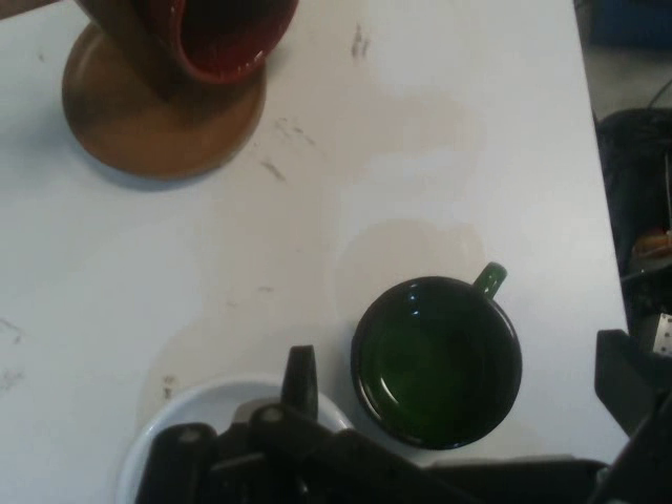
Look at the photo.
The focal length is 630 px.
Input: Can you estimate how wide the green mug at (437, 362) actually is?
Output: Just about 9.1cm.
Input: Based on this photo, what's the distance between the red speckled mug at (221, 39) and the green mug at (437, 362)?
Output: The distance is about 26.6cm.
